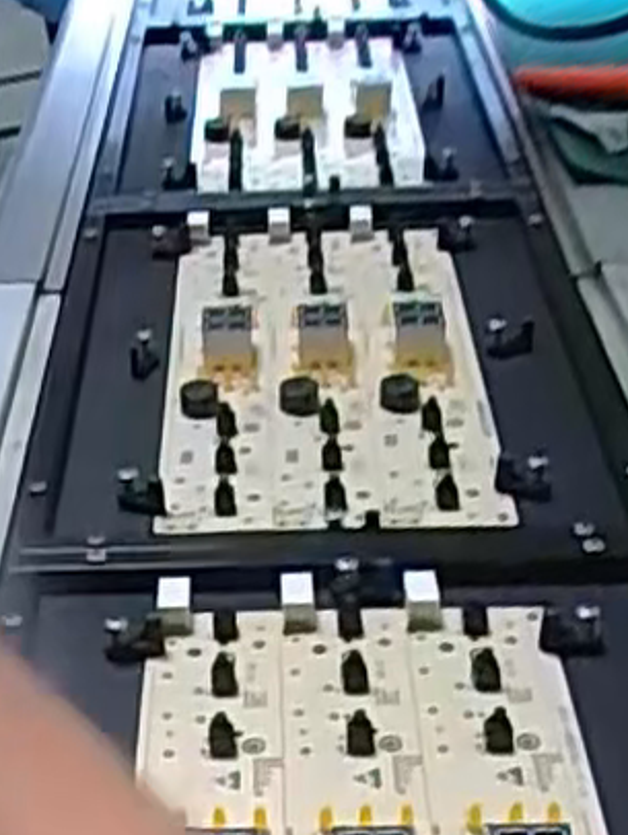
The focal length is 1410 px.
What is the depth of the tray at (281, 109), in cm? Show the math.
Endpoints: (92, 203), (519, 189)
Actual span ≈ 26.2 cm
Span in the image = sqrt((519 - 92)^2 + (203 - 189)^2) = 427 px
Depth = focal length * actual span / span in the image = 1410 * 26.2 / 427 = 86.5 cm
